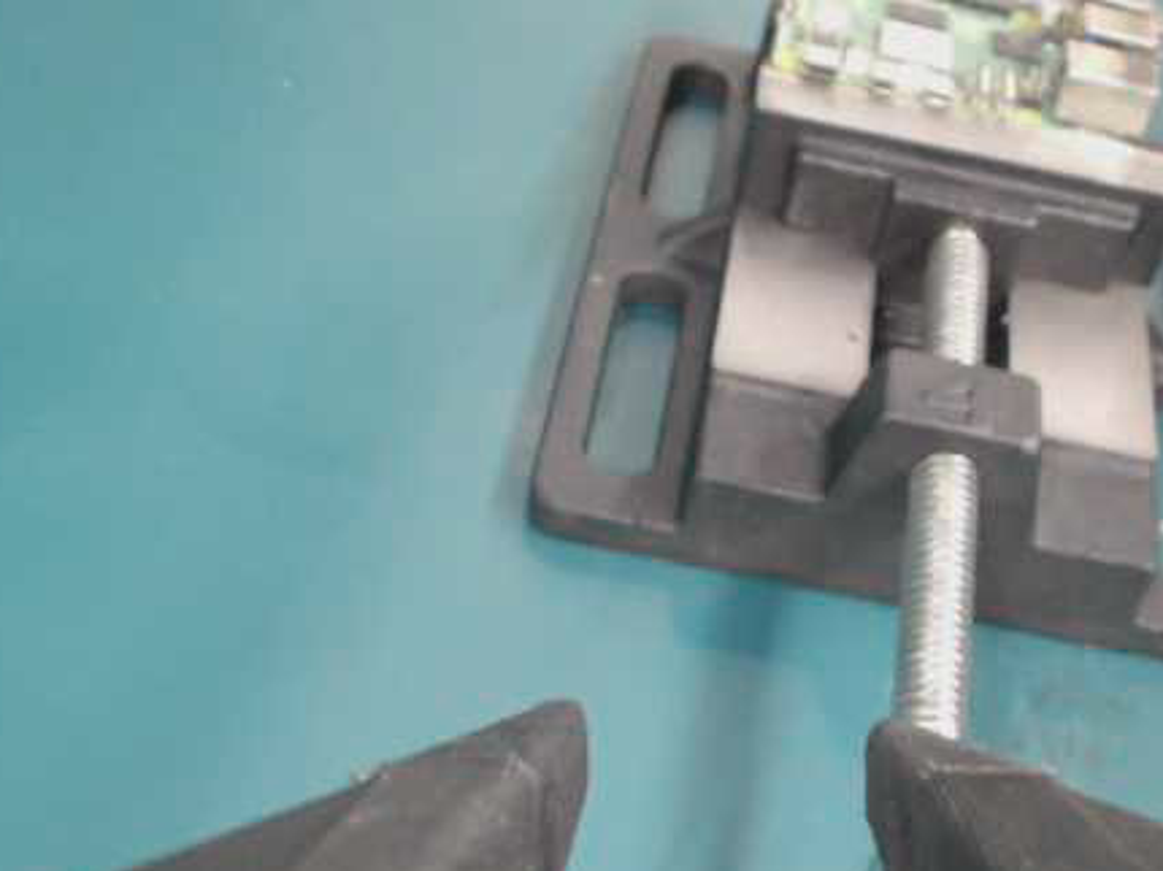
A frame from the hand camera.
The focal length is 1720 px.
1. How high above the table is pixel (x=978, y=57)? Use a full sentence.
Relative to the table, the height of pixel (x=978, y=57) is 48 mm.
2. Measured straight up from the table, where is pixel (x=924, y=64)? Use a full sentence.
Pixel (x=924, y=64) is 50 mm above the table.
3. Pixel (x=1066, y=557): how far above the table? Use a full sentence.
Relative to the table, the height of pixel (x=1066, y=557) is 23 mm.
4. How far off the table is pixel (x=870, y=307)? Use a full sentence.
Relative to the table, the height of pixel (x=870, y=307) is 25 mm.
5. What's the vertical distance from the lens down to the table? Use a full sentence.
The lens's height over the table is 285 mm.
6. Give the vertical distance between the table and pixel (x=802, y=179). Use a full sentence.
Measured up from the table, pixel (x=802, y=179) is at 39 mm.
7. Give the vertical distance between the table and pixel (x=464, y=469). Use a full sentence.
Relative to the table, the height of pixel (x=464, y=469) is 0 mm.
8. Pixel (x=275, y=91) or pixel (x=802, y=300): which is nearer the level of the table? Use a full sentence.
The one that's lower is pixel (x=275, y=91).
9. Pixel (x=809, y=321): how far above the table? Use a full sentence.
Measured up from the table, pixel (x=809, y=321) is at 26 mm.
